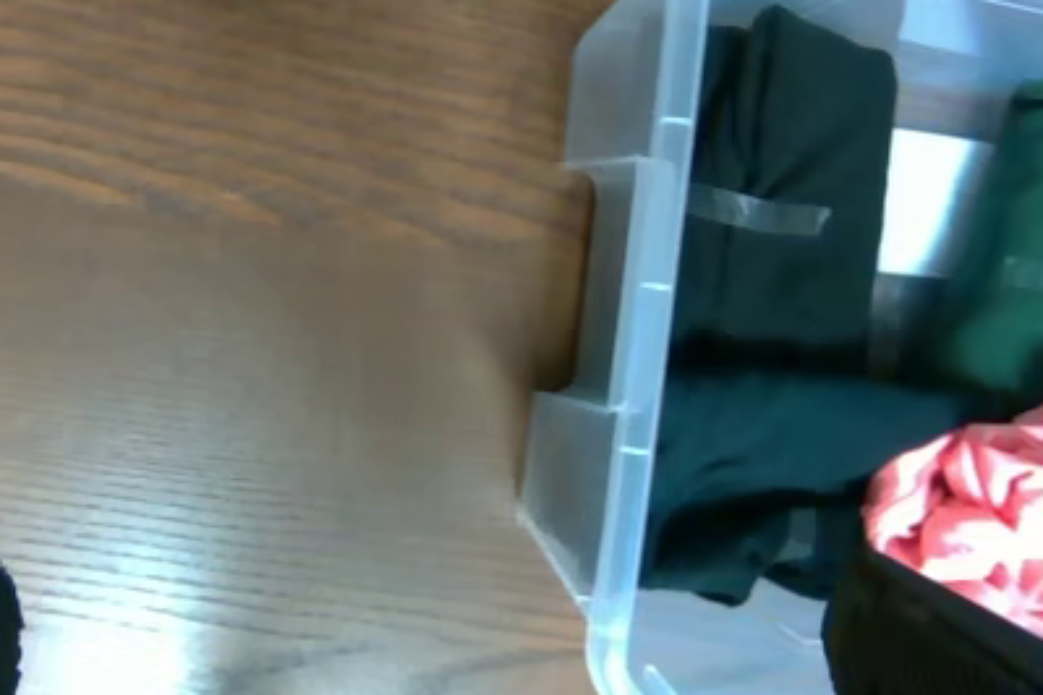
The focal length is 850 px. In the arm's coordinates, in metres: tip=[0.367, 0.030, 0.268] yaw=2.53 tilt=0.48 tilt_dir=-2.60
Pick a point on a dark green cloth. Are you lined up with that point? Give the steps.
Dark green cloth: at (777, 437)
Going straight down, the gripper lands at: (268, 365)
Error right in the picture ≈ 0.189 m
Error up in the picture ≈ -0.021 m
Picture right, in the arm's axes = (cos(yaw), sin(yaw)) = (cos(2.53), sin(2.53)) = (-0.819, 0.574)
Picture up, in the arm's axes = (-sin(yaw), cos(yaw)) = (-0.574, -0.819)
Move = error right · picture right + error up · picture up = 0.189 · (-0.819, 0.574) + (-0.021) · (-0.574, -0.819) = (-0.143, 0.126) m
Target = tip + move = (0.367, 0.030) + (-0.143, 0.126) = (0.224, 0.156) m
Length of the move = √((-0.143)² + 0.126²) = 0.191 m
Lined up (within 0.02 m)? 0.191 ≥ 0.02, so no
